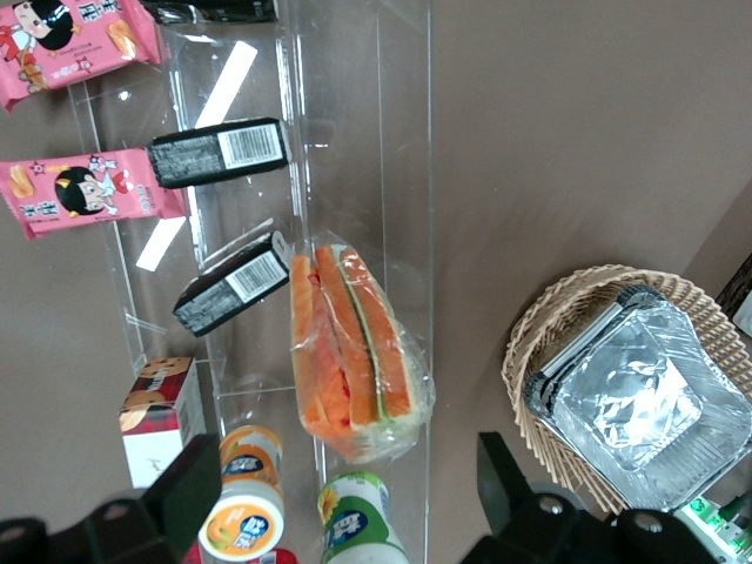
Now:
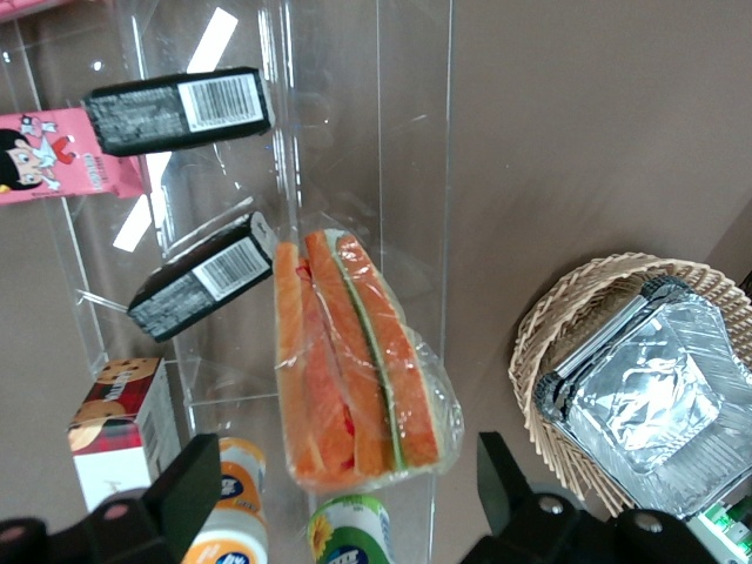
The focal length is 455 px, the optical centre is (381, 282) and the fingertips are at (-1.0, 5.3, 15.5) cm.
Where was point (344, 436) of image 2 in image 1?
[342, 398]
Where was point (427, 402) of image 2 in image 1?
[404, 371]
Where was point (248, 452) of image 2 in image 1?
[267, 438]
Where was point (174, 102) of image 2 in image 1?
[214, 147]
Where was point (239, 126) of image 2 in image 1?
[263, 163]
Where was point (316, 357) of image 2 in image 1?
[322, 341]
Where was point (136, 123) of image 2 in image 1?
[185, 163]
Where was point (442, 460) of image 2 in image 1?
[413, 412]
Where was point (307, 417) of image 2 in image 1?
[314, 383]
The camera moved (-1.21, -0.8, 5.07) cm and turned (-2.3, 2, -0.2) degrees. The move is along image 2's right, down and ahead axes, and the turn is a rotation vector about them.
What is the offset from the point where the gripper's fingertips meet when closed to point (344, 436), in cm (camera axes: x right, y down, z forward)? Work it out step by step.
Same point in image 1: (342, 398)
Lens distortion: small
Without the rotation = (342, 398) rotated by (2.3, -2, 0.2) degrees = (326, 379)
Disparity in y = 379 - 436 = -57 px
Pixels from centre = 379 - 282 = 97 px
Depth = (focal length × move down - pixels from centre × move ahead) / disparity = (455 × (-0.8) - 97 × 5.07) / (-57) = (-364 - 491.79) / (-57) = -855.79 / (-57) = 15.0 cm
Right of the camera = (x - centre x) × depth / focal length = (344 - 381) × 15.0 / 455 = -1.2 cm
Down from the camera = (y - centre y) × depth / focal length = (436 - 282) × 15.0 / 455 = 5.1 cm
Offset = (right, down, depth) - fingertips = (-1.2, 5.1, 15.0) - (-1.0, 5.3, 15.5) = (-0.2, -0.2, -0.5) cm
Between the fingers? yes
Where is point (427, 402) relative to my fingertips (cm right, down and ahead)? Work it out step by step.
Same point in image 1: (404, 371)
Lens distortion: small
Without the rotation = (404, 371) rotated by (2.3, -2, 0.2) degrees = (388, 352)
Disparity in y = 352 - 402 = -50 px
Pixels from centre = 352 - 282 = 70 px
Depth = (focal length × move down - pixels from centre × move ahead) / disparity = (455 × (-0.8) - 70 × 5.07) / (-50) = (-364 - 354.9) / (-50) = -718.9 / (-50) = 14.4 cm
Right of the camera = (x - centre x) × depth / focal length = (427 - 381) × 14.4 / 455 = 1.5 cm
Down from the camera = (y - centre y) × depth / focal length = (402 - 282) × 14.4 / 455 = 3.8 cm
Offset = (right, down, depth) - fingertips = (1.5, 3.8, 14.4) - (-1.0, 5.3, 15.5) = (2.5, -1.5, -1.1) cm
Between the fingers? maybe
